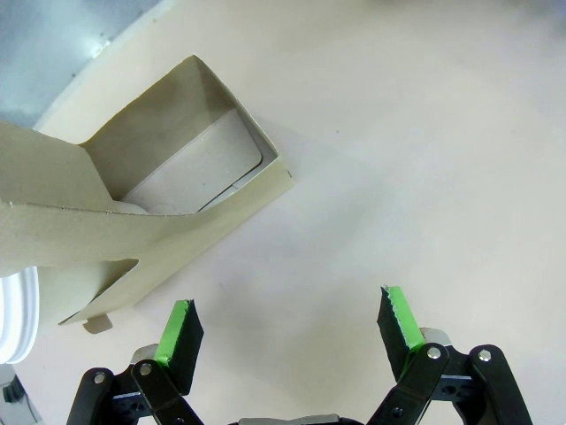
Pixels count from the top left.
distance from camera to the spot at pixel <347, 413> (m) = 0.23
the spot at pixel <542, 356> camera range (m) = 0.20
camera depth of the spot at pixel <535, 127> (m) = 0.22
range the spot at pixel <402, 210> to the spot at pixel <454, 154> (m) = 0.07
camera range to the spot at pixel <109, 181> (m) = 0.23
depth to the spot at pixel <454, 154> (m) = 0.23
